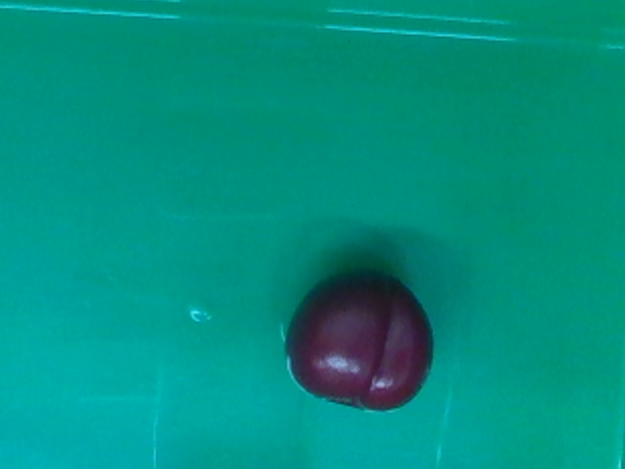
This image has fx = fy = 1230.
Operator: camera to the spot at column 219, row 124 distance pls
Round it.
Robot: 19 inches
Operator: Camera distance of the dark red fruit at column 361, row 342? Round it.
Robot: 18 inches
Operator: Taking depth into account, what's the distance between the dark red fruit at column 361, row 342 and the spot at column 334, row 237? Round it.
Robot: 2 inches
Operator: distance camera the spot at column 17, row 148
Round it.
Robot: 18 inches
